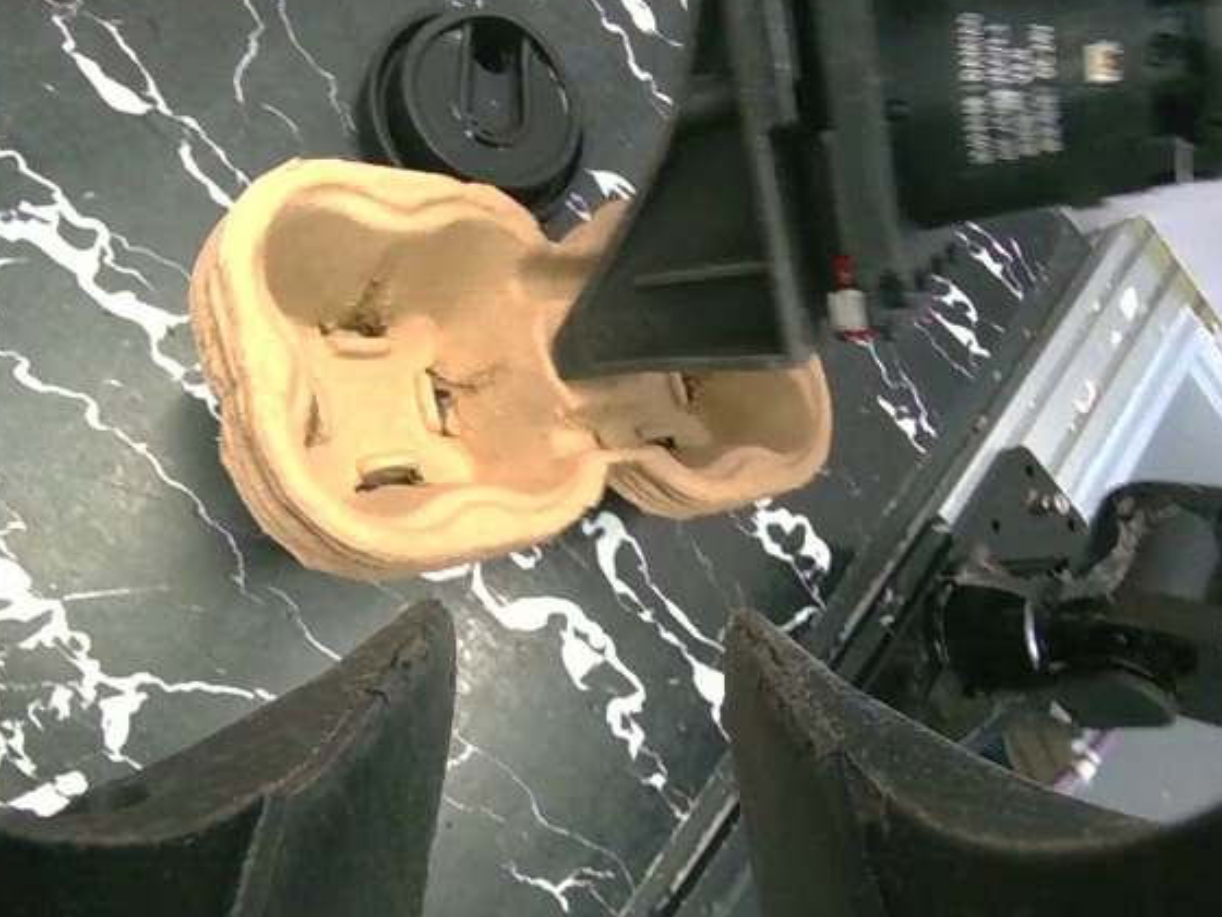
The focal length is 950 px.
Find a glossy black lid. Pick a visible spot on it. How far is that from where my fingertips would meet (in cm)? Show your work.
Where the fingertips would meet: pixel (585, 622), depth ~ 14.9 cm
Glossy black lid: pixel (474, 99), depth ~ 35.2 cm
Forward = object depth - fingertip depth = 35.2 - 14.9 = 20.3 cm
Right of the fingertips ~ -4.5 cm
Down from the fingertips ~ -17.1 cm
Distance = sqrt(forward**2 + right**2 + down**2) = sqrt(20.3**2 + (-4.5)**2 + (-17.1)**2) = 26.9 cm
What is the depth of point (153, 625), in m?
0.306
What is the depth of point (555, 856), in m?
0.356
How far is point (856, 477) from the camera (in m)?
0.445
